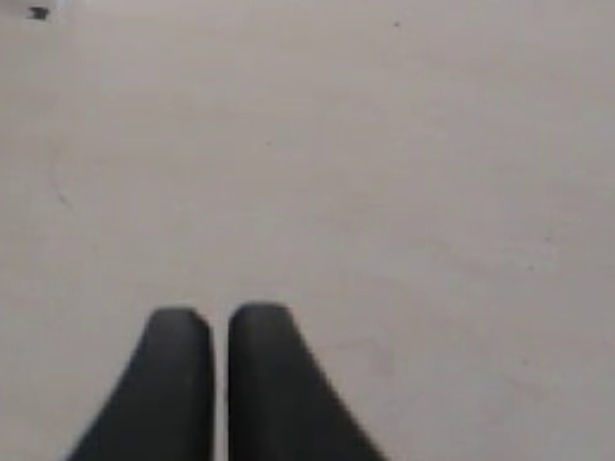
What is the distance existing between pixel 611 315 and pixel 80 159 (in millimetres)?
181

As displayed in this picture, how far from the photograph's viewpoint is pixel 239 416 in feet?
0.32

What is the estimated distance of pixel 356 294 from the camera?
14.75 inches

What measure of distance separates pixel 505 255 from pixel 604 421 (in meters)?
0.07

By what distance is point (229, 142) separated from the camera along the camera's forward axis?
1.382 feet

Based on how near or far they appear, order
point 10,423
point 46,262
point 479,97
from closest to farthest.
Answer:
point 10,423
point 46,262
point 479,97

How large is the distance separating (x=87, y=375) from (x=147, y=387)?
24.8 centimetres

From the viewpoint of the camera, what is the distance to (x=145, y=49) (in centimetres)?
45.9

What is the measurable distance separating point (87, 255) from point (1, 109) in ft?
0.27

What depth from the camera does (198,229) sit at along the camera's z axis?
38.8 cm

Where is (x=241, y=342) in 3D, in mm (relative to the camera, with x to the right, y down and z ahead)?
(-6, 10, 110)

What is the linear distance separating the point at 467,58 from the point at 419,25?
0.095 feet

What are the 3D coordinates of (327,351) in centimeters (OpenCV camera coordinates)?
(0.6, 3.5, 35.6)

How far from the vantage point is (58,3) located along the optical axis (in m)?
0.47

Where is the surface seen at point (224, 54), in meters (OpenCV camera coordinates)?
(-0.033, -0.069, 0.462)

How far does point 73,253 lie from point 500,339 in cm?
13.4

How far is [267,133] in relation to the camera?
0.43 metres

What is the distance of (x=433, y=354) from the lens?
360 millimetres

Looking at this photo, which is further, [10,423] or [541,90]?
[541,90]

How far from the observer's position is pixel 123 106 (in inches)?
16.98

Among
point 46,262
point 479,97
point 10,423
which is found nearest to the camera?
point 10,423

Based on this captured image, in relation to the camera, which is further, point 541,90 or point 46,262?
point 541,90
